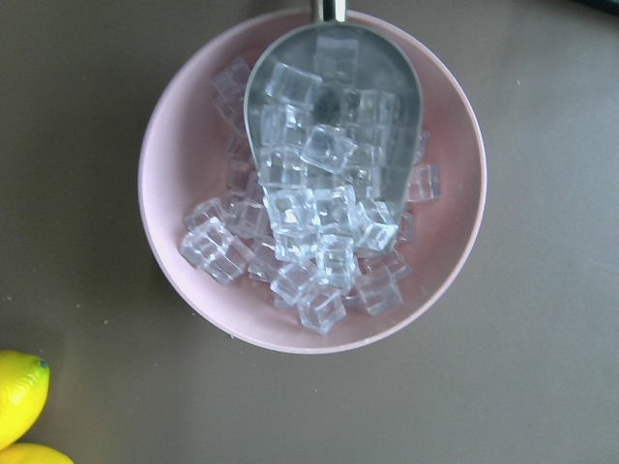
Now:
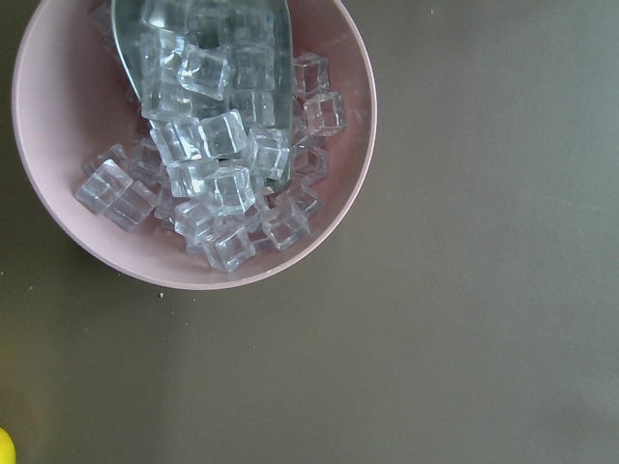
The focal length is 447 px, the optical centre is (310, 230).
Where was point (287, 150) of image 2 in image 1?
[395, 226]
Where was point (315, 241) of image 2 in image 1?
[413, 314]
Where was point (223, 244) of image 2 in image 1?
[321, 308]
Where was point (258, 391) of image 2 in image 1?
[317, 433]
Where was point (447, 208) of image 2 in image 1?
[512, 270]
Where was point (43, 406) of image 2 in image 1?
[107, 436]
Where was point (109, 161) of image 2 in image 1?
[214, 219]
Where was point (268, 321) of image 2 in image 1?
[332, 367]
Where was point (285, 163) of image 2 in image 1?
[390, 237]
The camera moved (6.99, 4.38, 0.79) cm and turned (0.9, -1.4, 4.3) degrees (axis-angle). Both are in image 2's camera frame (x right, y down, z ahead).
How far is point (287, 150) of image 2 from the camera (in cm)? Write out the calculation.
Same point in image 1: (395, 226)
Lens distortion: small
Without the rotation = (395, 226) rotated by (-0.9, 1.4, -4.3) degrees = (406, 226)
Parallax in x = 406 − 287 = 119 px
Pixels from centre = 406 − 310 = 96 px
Depth = (focal length × move right − pixels from centre × move ahead) ÷ parallax = (447 × 6.99 − 96 × 0.79) ÷ 119 = (3124.53 − 75.84) ÷ 119 = 3048.69 ÷ 119 = 25.6 cm
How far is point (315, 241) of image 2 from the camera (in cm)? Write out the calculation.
Same point in image 1: (413, 314)
Lens distortion: small
Without the rotation = (413, 314) rotated by (-0.9, 1.4, -4.3) degrees = (431, 313)
Parallax in x = 431 − 315 = 116 px
Pixels from centre = 431 − 310 = 121 px
Depth = (focal length × move right − pixels from centre × move ahead) ÷ parallax = (447 × 6.99 − 121 × 0.79) ÷ 116 = (3124.53 − 95.59) ÷ 116 = 3028.94 ÷ 116 = 26.1 cm
